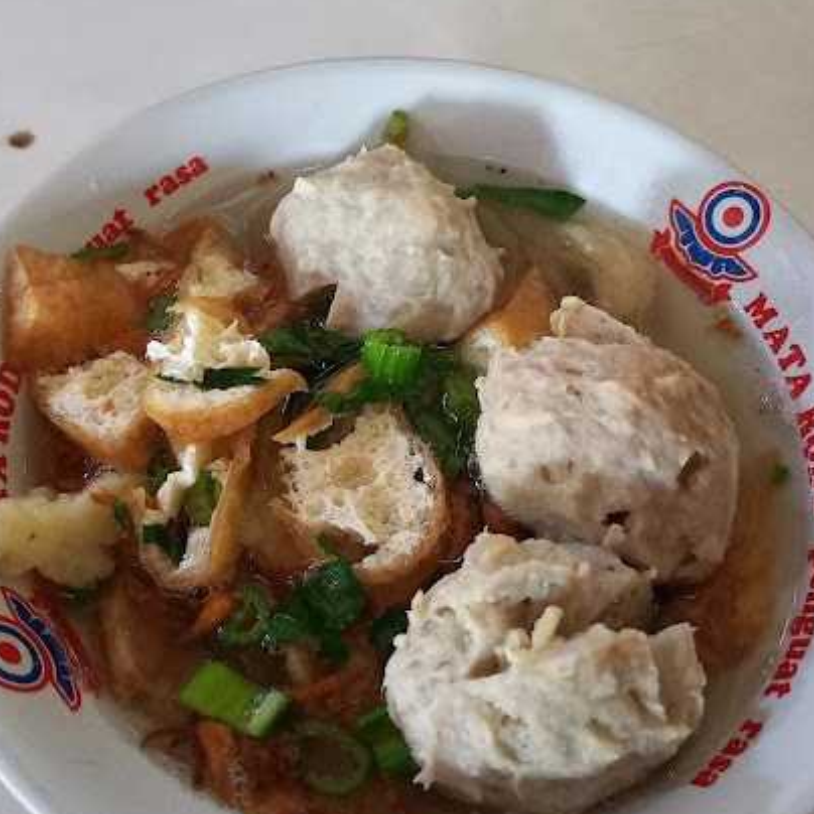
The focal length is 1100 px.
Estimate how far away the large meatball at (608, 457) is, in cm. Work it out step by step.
Endpoints: (567, 298), (701, 579)
True size ≈ 5.6 cm
Size in the image = √((701 − 567)² + (579 − 298)²) = 311 px
Depth = focal length × true size / size in the image = 1100 × 5.6 / 311 = 19.8 cm
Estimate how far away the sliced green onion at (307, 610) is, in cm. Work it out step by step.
Endpoints: (267, 616), (364, 616)
True size ≈ 1.9 cm
Size in the image = 364 − 267 = 97 px
Depth = focal length × true size / size in the image = 1100 × 1.9 / 97 = 21.5 cm
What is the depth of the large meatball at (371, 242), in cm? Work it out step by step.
Endpoints: (275, 251), (498, 252)
True size ≈ 4.6 cm
Size in the image = √((498 − 275)² + (252 − 251)²) = 223 px
Depth = focal length × true size / size in the image = 1100 × 4.6 / 223 = 22.7 cm
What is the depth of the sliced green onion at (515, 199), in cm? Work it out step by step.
Endpoints: (459, 190), (582, 208)
True size ≈ 2.8 cm
Size in the image = √((582 − 459)² + (208 − 190)²) = 124 px
Depth = focal length × true size / size in the image = 1100 × 2.8 / 124 = 24.8 cm
